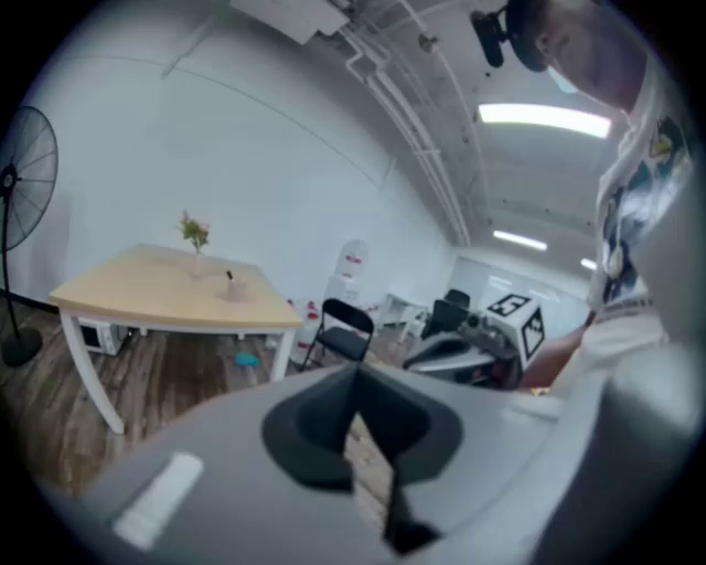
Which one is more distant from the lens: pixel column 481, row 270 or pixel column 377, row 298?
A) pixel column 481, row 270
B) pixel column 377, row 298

A

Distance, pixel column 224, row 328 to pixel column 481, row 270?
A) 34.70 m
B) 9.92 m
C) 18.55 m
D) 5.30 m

D

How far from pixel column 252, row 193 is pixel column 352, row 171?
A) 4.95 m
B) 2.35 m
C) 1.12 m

C

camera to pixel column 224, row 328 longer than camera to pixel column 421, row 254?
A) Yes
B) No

B

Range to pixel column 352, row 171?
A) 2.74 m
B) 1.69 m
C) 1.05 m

B

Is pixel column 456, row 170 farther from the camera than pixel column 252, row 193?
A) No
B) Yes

B

